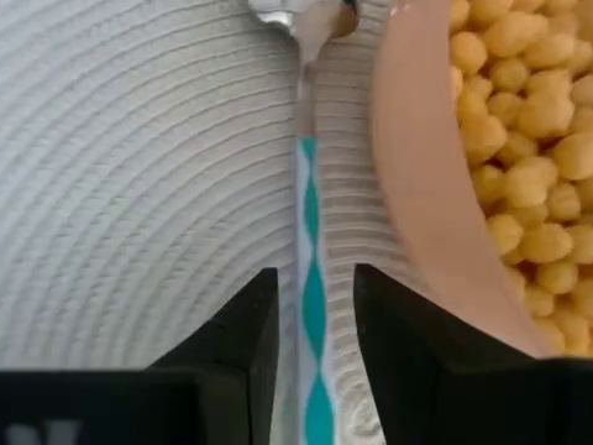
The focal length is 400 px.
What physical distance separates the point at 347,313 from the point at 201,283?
0.165 ft

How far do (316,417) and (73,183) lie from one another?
4.20 inches

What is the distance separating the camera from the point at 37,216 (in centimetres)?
11.2

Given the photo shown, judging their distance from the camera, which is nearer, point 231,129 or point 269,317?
point 269,317

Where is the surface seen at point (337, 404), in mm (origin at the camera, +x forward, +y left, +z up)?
(136, -14, -61)

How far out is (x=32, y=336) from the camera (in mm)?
109

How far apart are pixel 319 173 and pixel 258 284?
0.202ft

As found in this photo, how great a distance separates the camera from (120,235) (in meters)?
0.120

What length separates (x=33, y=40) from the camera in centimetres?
11.7

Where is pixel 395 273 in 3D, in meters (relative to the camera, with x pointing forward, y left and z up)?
(0.147, -0.035, -0.018)

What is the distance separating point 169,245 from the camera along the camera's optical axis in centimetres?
12.6

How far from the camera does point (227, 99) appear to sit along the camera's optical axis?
137 mm

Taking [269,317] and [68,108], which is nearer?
[269,317]

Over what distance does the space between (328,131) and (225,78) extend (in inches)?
1.58

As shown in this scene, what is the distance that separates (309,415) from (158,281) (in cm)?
6.5

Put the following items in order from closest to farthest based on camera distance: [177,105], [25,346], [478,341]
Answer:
[478,341]
[25,346]
[177,105]

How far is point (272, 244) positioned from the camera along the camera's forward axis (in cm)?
13.7

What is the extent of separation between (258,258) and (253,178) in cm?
2.7

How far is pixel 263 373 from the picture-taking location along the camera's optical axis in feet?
0.242

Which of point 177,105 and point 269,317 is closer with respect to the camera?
point 269,317

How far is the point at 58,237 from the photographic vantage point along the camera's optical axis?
11.4 centimetres

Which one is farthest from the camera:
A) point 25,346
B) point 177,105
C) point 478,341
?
point 177,105

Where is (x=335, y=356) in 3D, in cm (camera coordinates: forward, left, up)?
(13.7, -1.3, -4.5)
